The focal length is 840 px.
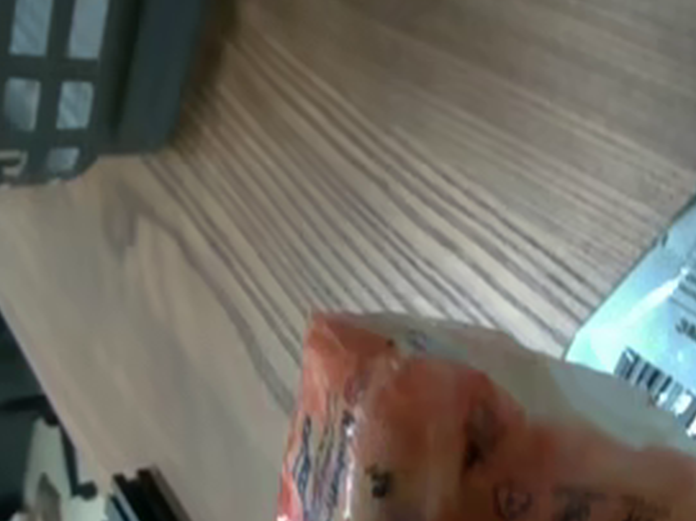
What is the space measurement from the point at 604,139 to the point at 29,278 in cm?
44.6

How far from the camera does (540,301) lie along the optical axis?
230mm

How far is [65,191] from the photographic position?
1.638 feet

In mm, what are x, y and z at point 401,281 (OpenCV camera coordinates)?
(18, 7, 274)

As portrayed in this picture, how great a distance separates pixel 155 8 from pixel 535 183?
7.63 inches

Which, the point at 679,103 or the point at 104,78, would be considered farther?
the point at 104,78

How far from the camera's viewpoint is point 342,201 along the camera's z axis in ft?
0.972

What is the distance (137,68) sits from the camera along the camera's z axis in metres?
0.358

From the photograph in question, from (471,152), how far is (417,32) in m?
0.045

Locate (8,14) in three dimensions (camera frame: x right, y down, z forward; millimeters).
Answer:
(-121, -88, 306)

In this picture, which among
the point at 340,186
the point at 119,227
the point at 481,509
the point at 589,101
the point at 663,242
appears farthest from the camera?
the point at 119,227

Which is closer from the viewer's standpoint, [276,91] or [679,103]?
[679,103]

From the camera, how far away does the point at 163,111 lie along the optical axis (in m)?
0.378

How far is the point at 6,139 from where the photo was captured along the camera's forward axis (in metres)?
0.335

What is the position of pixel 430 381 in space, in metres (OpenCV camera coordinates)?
(0.009, 0.012, 0.085)

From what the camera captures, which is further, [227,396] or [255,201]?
[227,396]

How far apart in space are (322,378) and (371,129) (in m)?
0.191

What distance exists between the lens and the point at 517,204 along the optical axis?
0.235 meters

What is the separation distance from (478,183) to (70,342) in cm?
34.2

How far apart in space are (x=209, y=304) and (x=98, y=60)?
112mm

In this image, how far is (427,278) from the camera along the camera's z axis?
265mm

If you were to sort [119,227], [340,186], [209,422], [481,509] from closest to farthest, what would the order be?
1. [481,509]
2. [340,186]
3. [209,422]
4. [119,227]

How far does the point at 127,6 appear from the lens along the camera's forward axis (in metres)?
0.335
